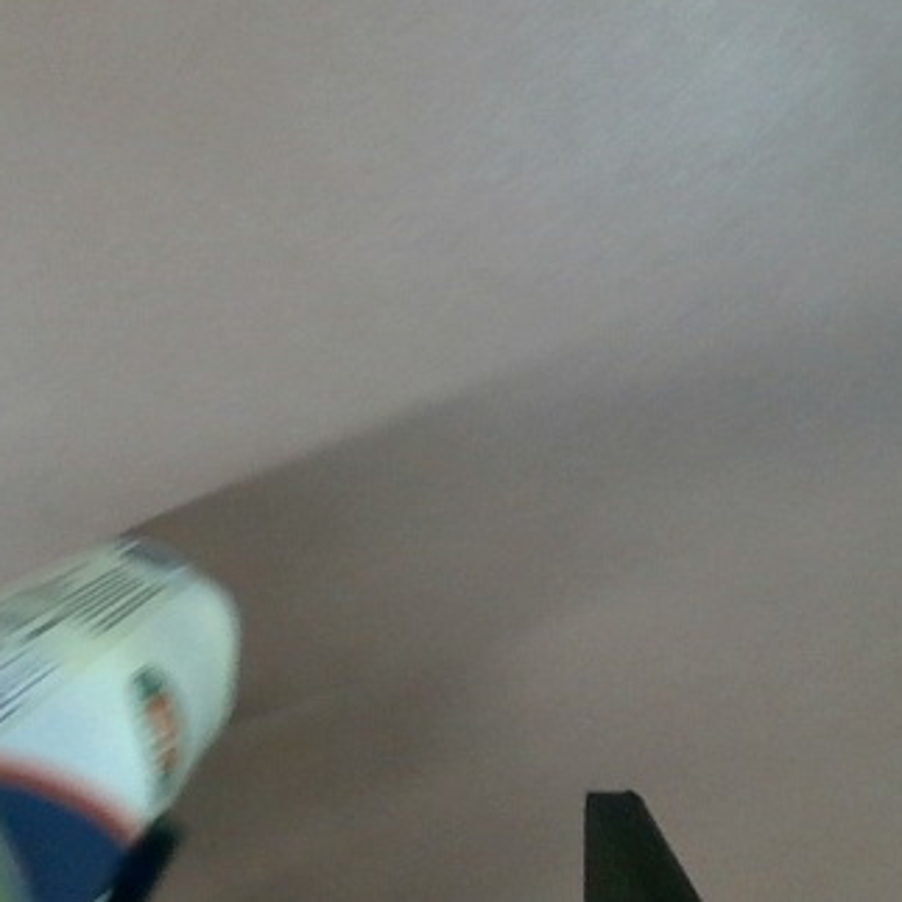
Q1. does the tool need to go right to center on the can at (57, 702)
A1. nope

